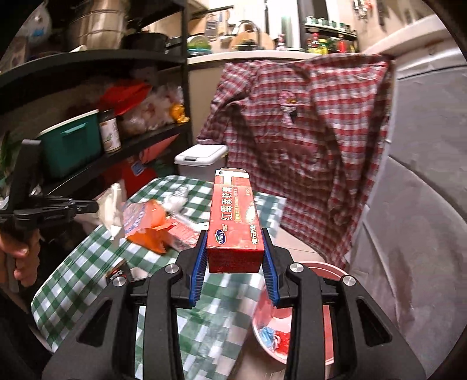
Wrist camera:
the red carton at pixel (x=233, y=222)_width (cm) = 3.3
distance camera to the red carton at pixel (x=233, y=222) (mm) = 115
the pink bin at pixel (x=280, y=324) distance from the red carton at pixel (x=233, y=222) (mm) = 550
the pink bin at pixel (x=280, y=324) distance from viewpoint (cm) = 45.0
